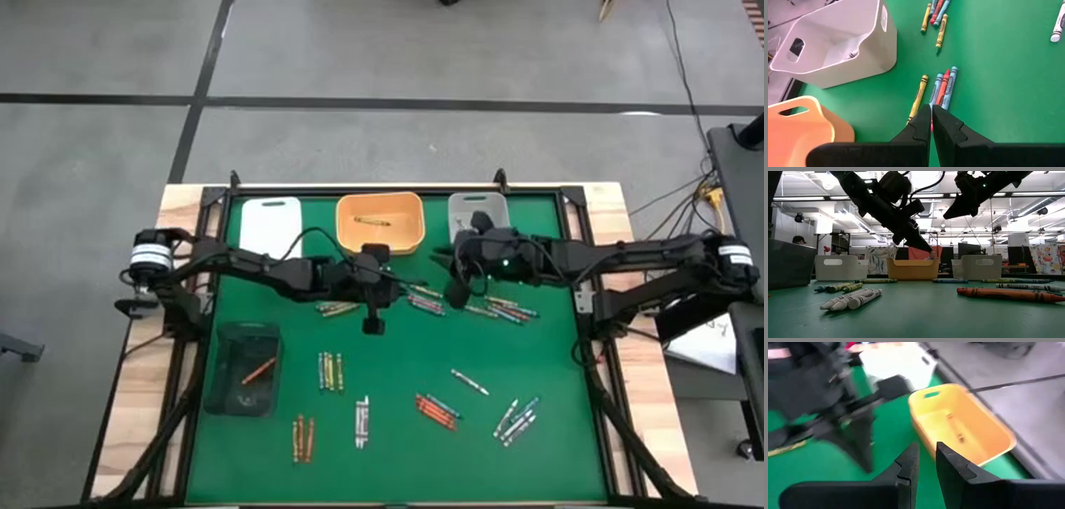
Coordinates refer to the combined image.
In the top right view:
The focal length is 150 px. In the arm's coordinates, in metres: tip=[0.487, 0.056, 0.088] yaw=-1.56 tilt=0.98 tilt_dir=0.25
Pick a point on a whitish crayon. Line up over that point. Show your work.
Whitish crayon: at (1057, 28)
Where the gripper would land: (950, 139)
Gap right in the image ≈ 0.156 m
Gap up in the image ≈ 0.125 m
Image right, in the arm's axes = (cos(yaw), sin(yaw)) = (cos(-1.56), sin(-1.56)) = (0.011, -1.000)
Image up, in the arm's axes = (-sin(yaw), cos(yaw)) = (1.000, 0.011)
Move = gap right × image right + gap up × image up = 0.156 × (0.011, -1.000) + 0.125 × (1.000, 0.011) = (0.127, -0.155) m
Goal = tip + move = (0.487, 0.056) + (0.127, -0.155) = (0.614, -0.099) m
Length of the move = √(0.127² + (-0.155)²) = 0.200 m
Lined up to begin with (within 0.02 m)? 0.200 ≥ 0.02, so no
